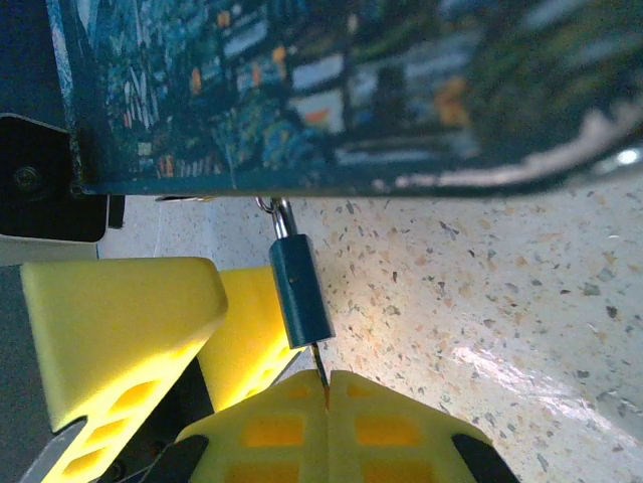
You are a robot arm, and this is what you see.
Give me the depth of the spot at (x=590, y=238).
3.3 in.
farther from camera: the spot at (x=63, y=391) than the spot at (x=85, y=176)? Return a boolean.
False
The spot at (x=407, y=285) is further than the spot at (x=29, y=413) by how much?
2.0 in.
Tell me which of the spot at (x=189, y=210) and the spot at (x=219, y=382) sits nearer to the lens.
The spot at (x=219, y=382).
Distance of the spot at (x=590, y=238) relative to the spot at (x=63, y=391)?
4.3 in.
